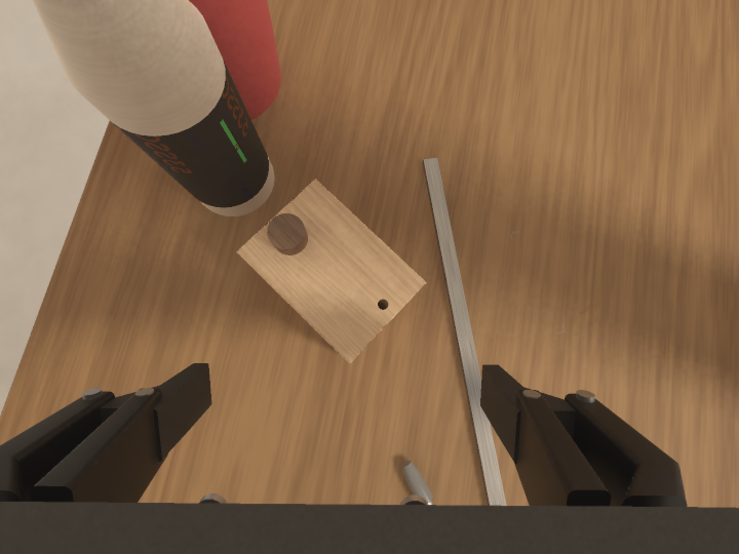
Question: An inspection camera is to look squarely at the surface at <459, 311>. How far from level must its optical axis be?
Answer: 89°

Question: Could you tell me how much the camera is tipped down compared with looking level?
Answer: 80°

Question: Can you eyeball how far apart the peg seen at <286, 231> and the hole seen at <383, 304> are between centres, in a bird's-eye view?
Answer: 5 cm

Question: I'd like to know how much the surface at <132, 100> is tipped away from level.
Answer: 68°

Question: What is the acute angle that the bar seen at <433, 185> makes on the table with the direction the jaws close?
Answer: 81°

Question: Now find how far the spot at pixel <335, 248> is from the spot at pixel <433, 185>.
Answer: 9 cm

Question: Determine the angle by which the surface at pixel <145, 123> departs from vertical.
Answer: 0°

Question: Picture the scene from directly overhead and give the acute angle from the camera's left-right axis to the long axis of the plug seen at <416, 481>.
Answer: 61°

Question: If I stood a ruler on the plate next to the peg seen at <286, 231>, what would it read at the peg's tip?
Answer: 1 cm

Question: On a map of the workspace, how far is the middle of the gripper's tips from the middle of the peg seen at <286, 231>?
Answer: 7 cm

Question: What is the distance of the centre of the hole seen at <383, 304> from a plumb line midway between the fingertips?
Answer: 4 cm

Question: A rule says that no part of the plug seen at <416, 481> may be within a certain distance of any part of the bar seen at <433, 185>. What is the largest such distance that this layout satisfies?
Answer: 3 cm

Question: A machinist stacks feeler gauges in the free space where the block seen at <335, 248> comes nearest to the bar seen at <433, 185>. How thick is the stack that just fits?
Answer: 2 cm

